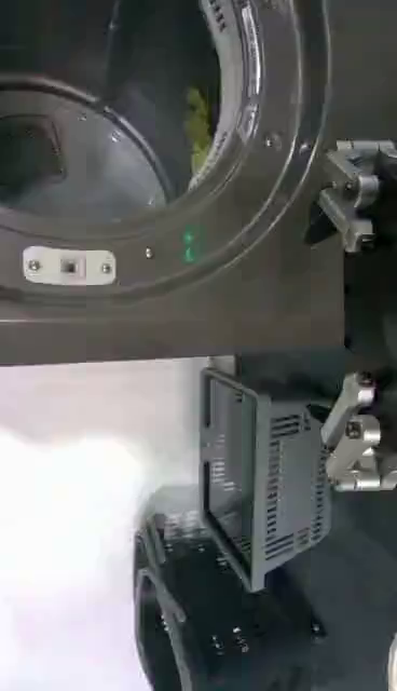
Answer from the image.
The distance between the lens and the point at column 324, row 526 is 47 cm.
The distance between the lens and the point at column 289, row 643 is 47 cm.
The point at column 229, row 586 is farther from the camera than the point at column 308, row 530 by 8 cm.
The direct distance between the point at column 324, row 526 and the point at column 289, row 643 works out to 16 cm.
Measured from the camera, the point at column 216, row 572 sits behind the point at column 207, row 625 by 8 cm.
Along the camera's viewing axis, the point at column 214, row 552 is 59 cm out.
